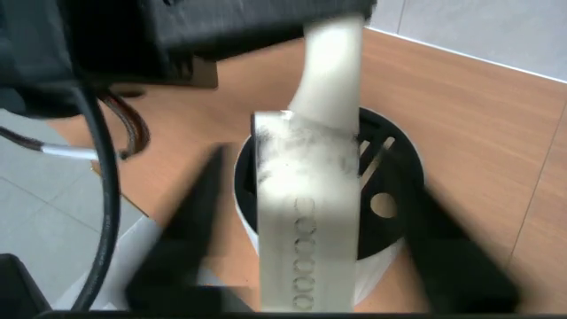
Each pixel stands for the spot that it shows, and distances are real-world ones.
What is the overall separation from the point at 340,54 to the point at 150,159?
0.49 m

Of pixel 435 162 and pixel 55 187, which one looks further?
pixel 55 187

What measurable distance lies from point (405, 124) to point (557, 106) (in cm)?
24.6

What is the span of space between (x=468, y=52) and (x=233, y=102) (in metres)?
0.47

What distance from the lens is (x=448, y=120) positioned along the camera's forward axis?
485 millimetres

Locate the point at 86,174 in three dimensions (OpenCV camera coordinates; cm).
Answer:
(-70.2, 5.4, 103.4)

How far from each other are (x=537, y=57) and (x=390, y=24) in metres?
0.26

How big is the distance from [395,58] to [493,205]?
338mm

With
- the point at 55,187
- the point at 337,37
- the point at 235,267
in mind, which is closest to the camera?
the point at 337,37

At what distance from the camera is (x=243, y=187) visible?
223mm

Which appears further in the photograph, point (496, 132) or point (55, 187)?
point (55, 187)

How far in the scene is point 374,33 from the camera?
64.5cm

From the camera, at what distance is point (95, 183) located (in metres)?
1.08

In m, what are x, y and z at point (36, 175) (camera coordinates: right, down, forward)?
(-0.771, 0.050, 0.903)

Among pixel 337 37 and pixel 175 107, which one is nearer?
pixel 337 37

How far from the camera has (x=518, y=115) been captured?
470mm

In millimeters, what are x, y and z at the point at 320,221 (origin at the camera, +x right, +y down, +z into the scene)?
(13, 22, 100)

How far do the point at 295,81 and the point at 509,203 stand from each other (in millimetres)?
410

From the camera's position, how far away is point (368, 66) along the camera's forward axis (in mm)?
583

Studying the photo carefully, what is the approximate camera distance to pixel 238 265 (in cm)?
38.5

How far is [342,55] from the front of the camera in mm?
101

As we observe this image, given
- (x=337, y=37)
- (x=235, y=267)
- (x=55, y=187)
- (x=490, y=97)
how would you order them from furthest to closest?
(x=55, y=187) → (x=490, y=97) → (x=235, y=267) → (x=337, y=37)

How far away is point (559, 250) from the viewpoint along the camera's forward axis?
35.1 cm
